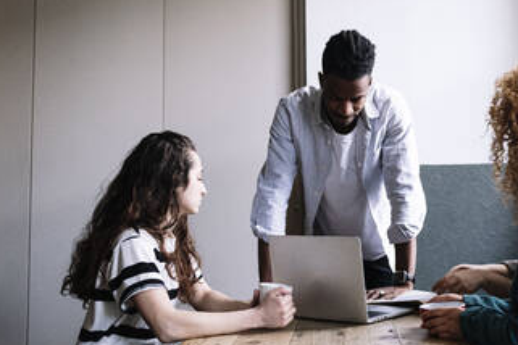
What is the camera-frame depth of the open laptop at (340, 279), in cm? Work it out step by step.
Edges: (270, 238), (411, 310)
True span across the line of sight: about 32.8 cm
Span in the image = sqrt((411 - 270)^2 + (310 - 238)^2) = 158 px
Focal length: about 690 px
Depth = focal length * true span / span in the image = 690 * 32.8 / 158 = 143.2 cm
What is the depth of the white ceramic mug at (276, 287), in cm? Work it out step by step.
Edges: (259, 294), (292, 287)
True span across the line of sight: about 7.2 cm
Span in the image = sqrt((292 - 259)^2 + (294 - 287)^2) = 34 px
Depth = focal length * true span / span in the image = 690 * 7.2 / 34 = 146.1 cm
